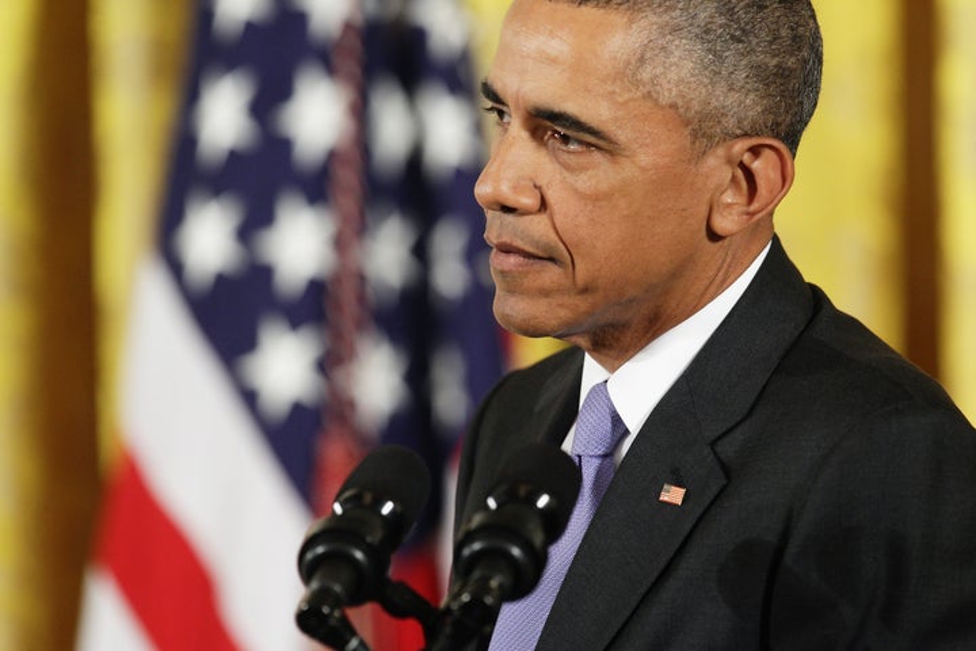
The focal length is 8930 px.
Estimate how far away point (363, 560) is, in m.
7.124
